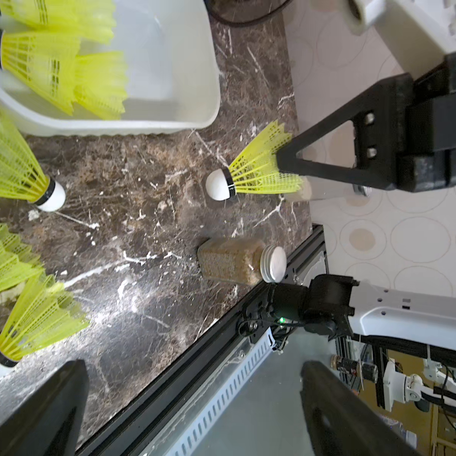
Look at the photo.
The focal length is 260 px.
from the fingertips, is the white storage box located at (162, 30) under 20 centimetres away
No.

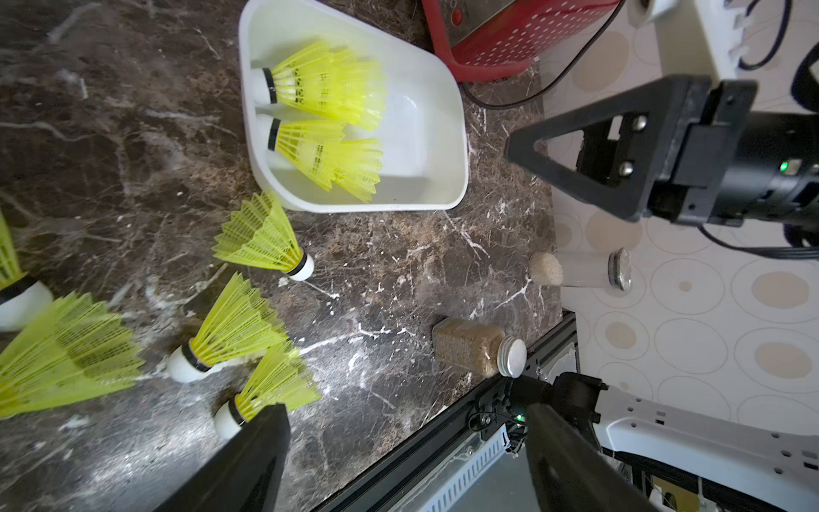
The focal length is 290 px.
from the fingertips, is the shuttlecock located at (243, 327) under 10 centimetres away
No.

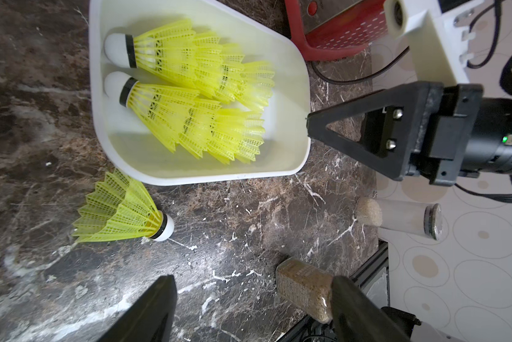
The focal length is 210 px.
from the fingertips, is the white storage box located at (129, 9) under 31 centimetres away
Yes.

